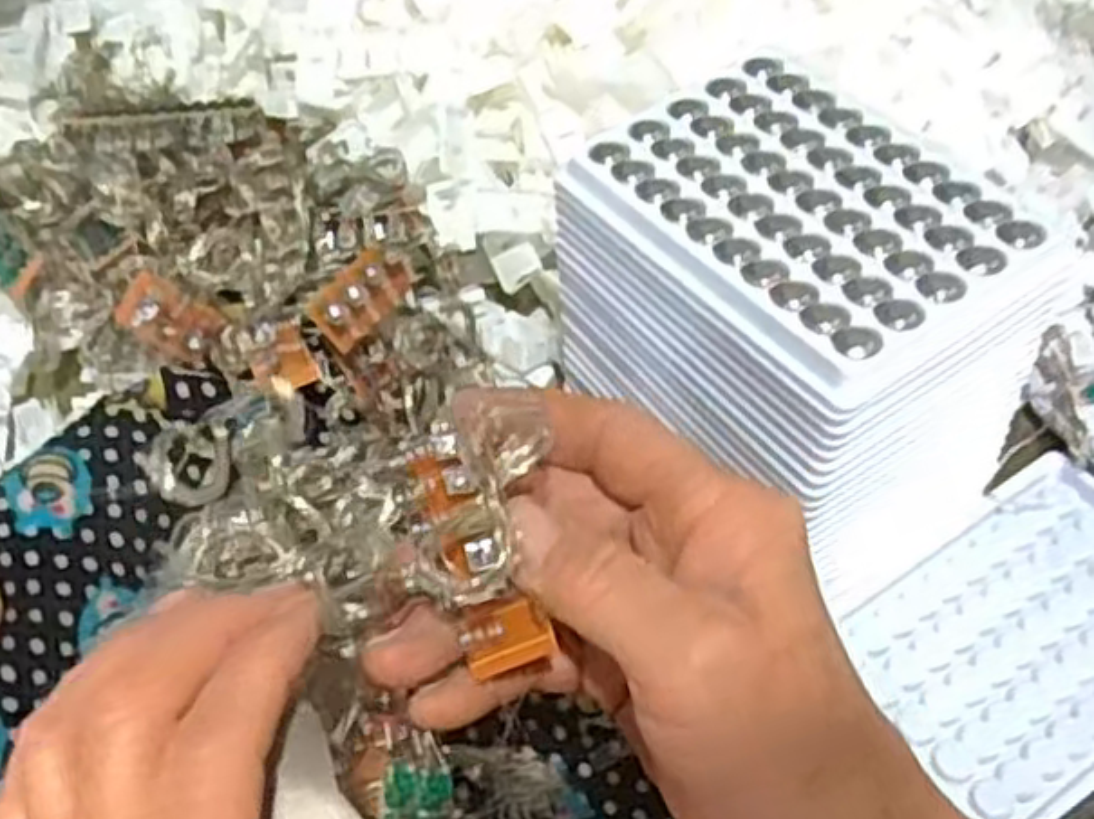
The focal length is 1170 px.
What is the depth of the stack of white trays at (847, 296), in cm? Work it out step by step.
Edge pixels: (565, 163), (977, 503)
Actual size ≈ 17.8 cm
Size in the image = √((977 − 565)² + (503 − 163)²) = 534 px
Distance from the camera = focal length × actual size / size in the image = 1170 × 17.8 / 534 = 39.0 cm
